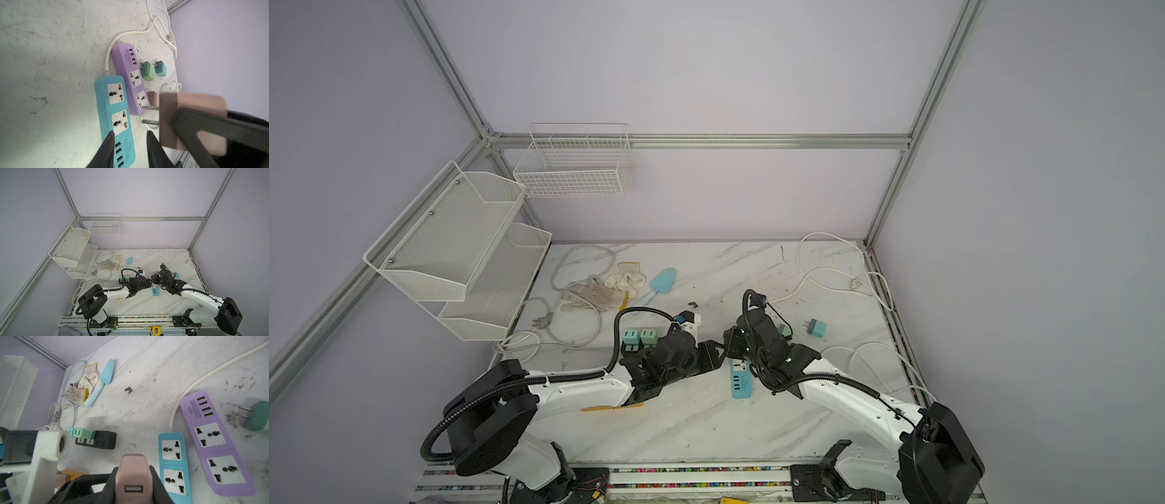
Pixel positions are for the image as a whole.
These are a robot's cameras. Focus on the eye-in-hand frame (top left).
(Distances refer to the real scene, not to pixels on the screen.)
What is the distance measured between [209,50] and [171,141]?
59.6cm

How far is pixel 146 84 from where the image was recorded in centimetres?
30.6

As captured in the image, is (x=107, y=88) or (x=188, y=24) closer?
(x=107, y=88)

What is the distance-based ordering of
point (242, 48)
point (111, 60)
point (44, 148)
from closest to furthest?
point (44, 148)
point (111, 60)
point (242, 48)

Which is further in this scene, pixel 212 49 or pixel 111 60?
pixel 212 49

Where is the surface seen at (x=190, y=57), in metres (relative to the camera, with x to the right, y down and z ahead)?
(0.335, -0.139, 0.548)

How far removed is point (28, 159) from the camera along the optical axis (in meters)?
0.11

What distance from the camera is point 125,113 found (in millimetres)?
184

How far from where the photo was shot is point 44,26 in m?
0.14

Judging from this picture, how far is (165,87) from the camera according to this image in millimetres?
369

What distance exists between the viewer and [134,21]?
311 millimetres

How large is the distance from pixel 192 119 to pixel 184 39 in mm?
627

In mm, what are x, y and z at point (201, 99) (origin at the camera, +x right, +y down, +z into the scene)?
(51, 11, 69)

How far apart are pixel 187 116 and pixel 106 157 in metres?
0.06

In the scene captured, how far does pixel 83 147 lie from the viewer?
151mm

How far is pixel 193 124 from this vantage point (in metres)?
0.06

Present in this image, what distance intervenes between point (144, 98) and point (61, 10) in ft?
0.74
